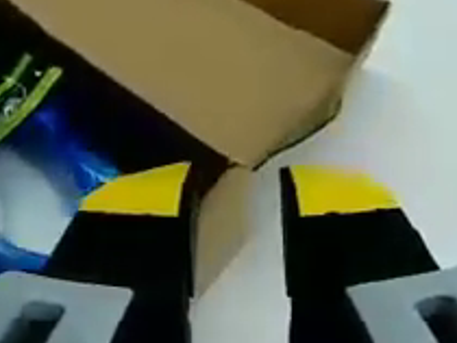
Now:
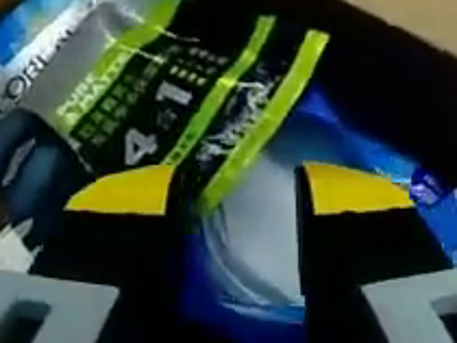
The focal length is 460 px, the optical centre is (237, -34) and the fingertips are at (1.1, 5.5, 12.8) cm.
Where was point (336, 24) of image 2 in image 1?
[67, 65]
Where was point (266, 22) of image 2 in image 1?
[27, 59]
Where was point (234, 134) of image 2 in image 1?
out of view
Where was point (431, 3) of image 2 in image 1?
[141, 56]
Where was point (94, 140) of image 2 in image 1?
out of view
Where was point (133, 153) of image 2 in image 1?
out of view
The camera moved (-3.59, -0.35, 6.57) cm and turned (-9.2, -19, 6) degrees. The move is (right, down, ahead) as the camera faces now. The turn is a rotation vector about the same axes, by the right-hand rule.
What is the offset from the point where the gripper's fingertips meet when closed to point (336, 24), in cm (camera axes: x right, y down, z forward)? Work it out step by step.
Same point in image 1: (67, 65)
Lens distortion: too large to triangulate
Depth by eye ≈ 14.0 cm
Right of the camera = (x - centre x) · depth / focal length = (336 - 237) · 14.0 / 460 = 3.0 cm
Down from the camera = (y - centre y) · depth / focal length = (24 - (-34)) · 14.0 / 460 = 1.8 cm
From the fingertips = (right, down, depth) - fingertips = (3.0, 1.8, 14.0) - (1.1, 5.5, 12.8) = (1.9, -3.7, 1.2) cm
Between the fingers? no
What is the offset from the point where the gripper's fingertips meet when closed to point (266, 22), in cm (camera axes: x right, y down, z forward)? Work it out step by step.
Same point in image 1: (27, 59)
Lens distortion: too large to triangulate
Depth by eye ≈ 16.0 cm
Right of the camera = (x - centre x) · depth / focal length = (266 - 237) · 16.0 / 460 = 1.0 cm
Down from the camera = (y - centre y) · depth / focal length = (22 - (-34)) · 16.0 / 460 = 1.9 cm
From the fingertips = (right, down, depth) - fingertips = (1.0, 1.9, 16.0) - (1.1, 5.5, 12.8) = (-0.1, -3.6, 3.2) cm
Between the fingers? no
